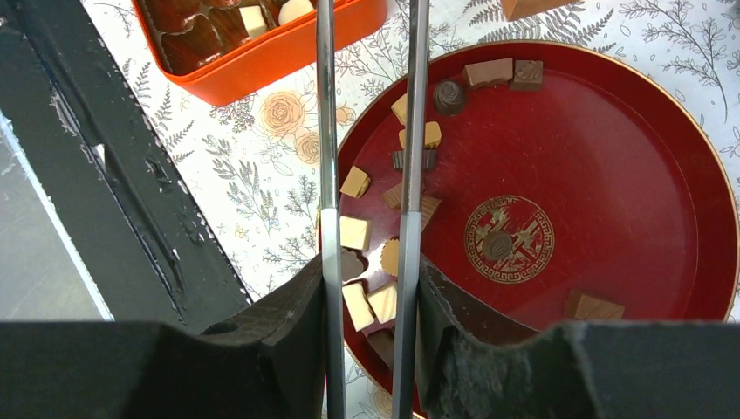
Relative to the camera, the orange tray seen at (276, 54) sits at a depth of 0.297 m.
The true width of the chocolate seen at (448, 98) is 0.026 m.
